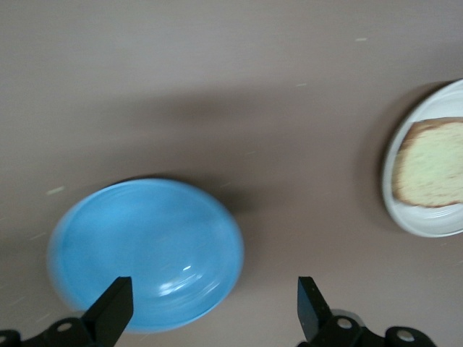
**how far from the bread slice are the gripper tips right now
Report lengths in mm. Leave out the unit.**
317

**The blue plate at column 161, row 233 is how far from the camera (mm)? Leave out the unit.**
323

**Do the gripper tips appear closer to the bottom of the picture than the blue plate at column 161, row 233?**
yes

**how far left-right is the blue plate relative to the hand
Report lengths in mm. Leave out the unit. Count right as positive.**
-73

